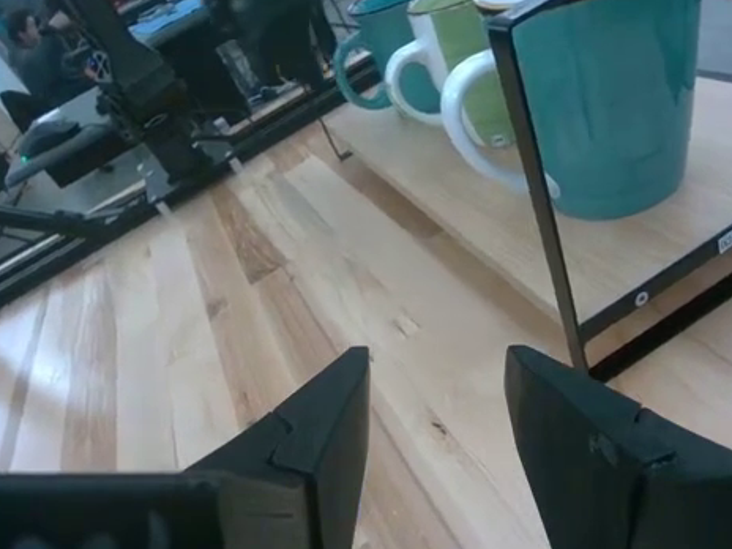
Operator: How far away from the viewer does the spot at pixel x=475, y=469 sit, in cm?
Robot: 24.4
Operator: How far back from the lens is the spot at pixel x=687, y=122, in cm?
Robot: 24.4
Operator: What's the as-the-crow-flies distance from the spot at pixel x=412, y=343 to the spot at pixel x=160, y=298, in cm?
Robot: 29.2
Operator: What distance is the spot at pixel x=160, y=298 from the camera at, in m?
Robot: 0.504
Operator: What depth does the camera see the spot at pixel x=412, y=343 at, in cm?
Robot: 32.2
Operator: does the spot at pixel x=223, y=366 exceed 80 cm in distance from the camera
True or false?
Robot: False
